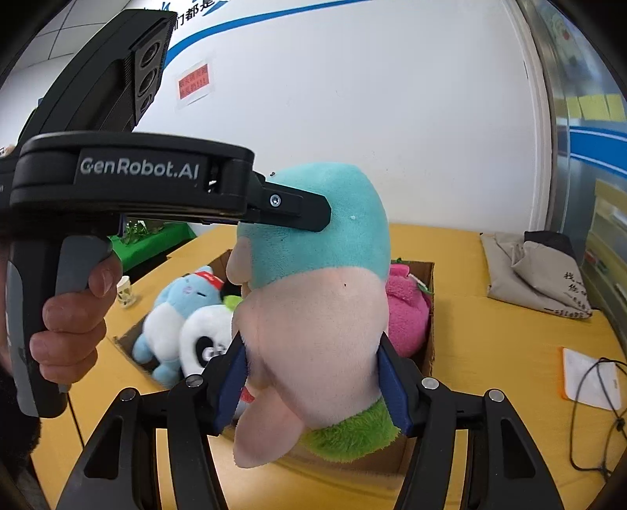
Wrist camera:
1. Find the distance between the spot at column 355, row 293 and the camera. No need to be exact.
About 4 in from the camera.
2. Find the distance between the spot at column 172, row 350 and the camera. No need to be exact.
About 11 in from the camera.
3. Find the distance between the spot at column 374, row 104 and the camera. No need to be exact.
About 24 in from the camera.
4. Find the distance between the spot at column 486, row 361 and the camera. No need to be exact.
About 11 in from the camera.
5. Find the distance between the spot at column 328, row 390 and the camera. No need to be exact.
About 4 in from the camera.
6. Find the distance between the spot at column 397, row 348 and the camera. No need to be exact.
About 10 in from the camera.
